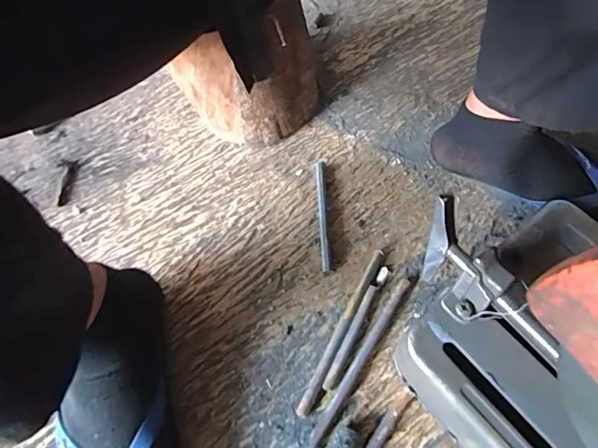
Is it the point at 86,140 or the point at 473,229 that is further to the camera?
the point at 86,140

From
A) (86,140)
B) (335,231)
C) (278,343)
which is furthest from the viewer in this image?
(86,140)

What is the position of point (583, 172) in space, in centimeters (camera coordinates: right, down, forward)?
(33.9, -6.1, 51.6)

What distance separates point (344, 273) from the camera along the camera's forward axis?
53.7cm

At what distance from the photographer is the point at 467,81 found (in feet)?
2.147

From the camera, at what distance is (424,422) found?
1.518 ft

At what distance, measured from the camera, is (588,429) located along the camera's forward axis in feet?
1.016

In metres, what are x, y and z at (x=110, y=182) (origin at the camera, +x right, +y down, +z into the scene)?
(-0.246, -0.057, 0.625)

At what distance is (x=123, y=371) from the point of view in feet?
1.368

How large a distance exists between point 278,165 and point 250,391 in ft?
0.916

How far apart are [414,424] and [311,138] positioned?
37.2 cm

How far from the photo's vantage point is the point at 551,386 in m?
0.406

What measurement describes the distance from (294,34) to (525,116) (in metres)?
0.288

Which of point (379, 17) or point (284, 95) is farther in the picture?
point (379, 17)

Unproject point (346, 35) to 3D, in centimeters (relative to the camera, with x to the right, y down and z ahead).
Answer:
(7.7, -30.7, 71.7)

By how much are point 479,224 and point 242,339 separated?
1.026 ft

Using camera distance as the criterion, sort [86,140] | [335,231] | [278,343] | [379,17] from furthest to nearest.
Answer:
1. [379,17]
2. [86,140]
3. [335,231]
4. [278,343]

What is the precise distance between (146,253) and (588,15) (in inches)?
20.04

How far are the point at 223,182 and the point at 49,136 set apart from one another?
10.32 inches

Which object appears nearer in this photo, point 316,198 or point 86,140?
point 316,198

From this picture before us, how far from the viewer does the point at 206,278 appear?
21.61 inches

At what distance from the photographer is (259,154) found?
2.050 ft

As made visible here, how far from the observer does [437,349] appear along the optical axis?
42.7 centimetres
